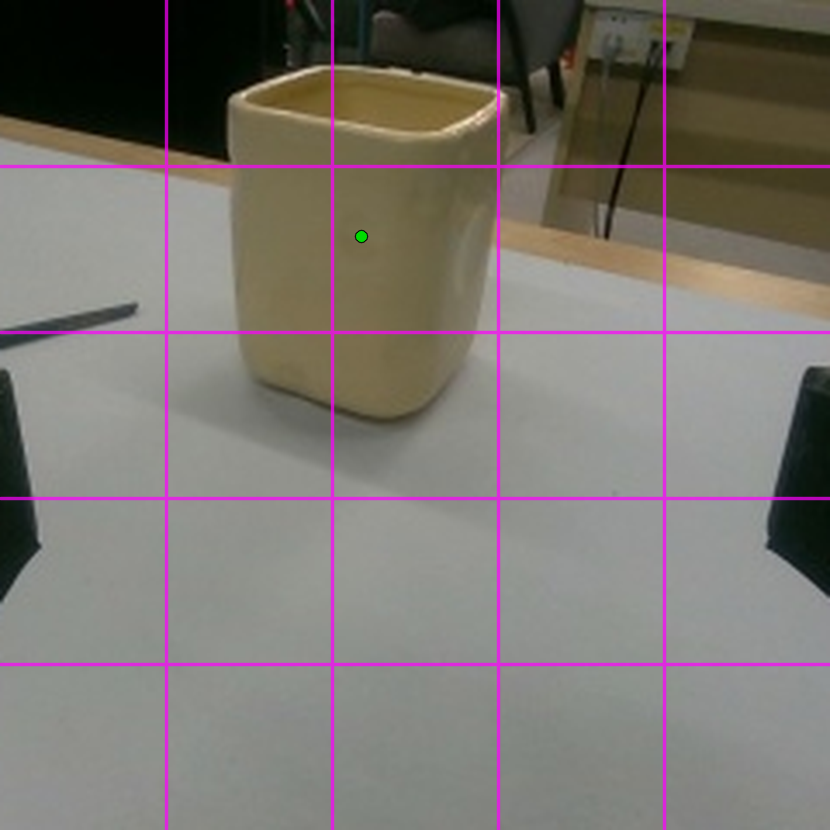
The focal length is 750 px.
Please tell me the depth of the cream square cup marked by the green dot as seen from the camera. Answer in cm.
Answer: roughly 24.4 cm
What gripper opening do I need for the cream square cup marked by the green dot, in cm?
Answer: roughly 9.7 cm
